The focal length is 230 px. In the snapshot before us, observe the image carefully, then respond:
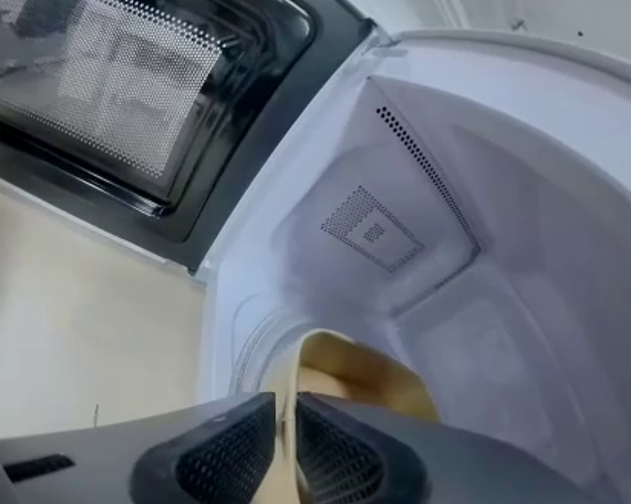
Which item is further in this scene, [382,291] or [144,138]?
[382,291]

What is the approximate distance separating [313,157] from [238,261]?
108 millimetres

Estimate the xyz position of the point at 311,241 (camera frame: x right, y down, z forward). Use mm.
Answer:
(-4, -11, 227)

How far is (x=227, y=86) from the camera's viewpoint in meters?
0.131

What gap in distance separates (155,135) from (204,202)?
6.6cm

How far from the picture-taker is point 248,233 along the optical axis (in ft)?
0.604

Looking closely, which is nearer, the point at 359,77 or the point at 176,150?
the point at 359,77

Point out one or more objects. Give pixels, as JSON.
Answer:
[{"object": "tan round food container", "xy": [366, 366]}]

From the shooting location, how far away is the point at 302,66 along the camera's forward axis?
4.89 inches

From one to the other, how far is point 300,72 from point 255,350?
0.193 metres

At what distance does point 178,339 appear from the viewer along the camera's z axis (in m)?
0.167

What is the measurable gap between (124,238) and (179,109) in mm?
125

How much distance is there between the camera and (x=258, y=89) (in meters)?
0.132

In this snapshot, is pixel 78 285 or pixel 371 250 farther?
pixel 371 250

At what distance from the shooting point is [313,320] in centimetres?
23.1

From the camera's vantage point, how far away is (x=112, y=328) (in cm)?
13.3

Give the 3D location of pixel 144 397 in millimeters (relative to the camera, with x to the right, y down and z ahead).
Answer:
(-121, 102, 119)

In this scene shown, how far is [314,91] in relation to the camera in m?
0.135
